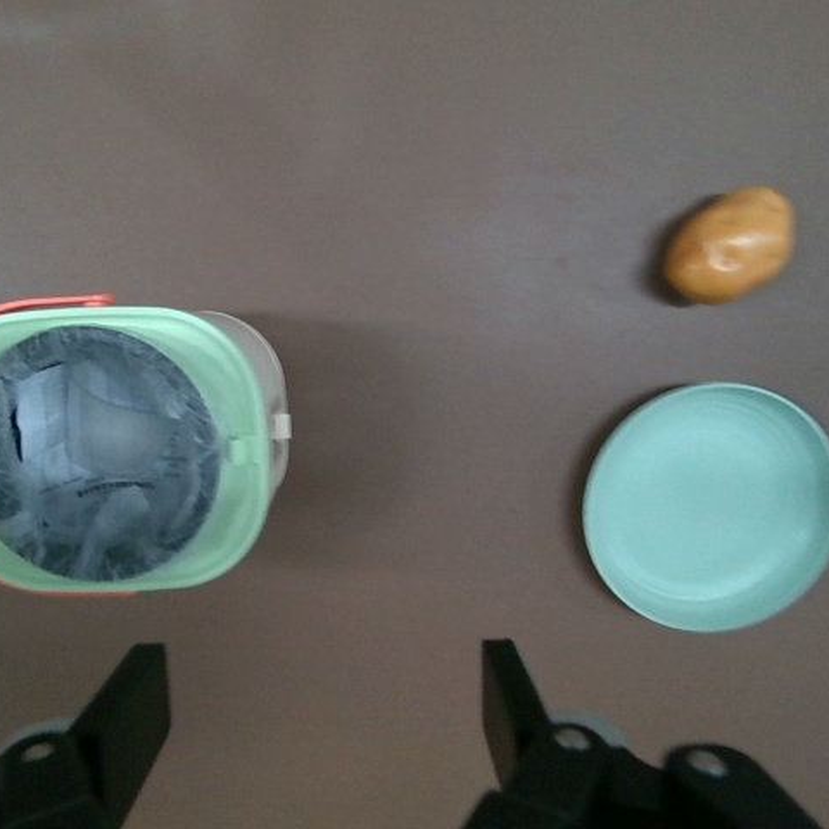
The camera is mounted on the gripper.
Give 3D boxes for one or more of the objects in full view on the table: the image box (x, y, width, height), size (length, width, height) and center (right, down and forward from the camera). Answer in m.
brown potato: [663, 187, 131, 117], [0.088, 0.064, 0.054], [0.219, -0.119, 0.491] m

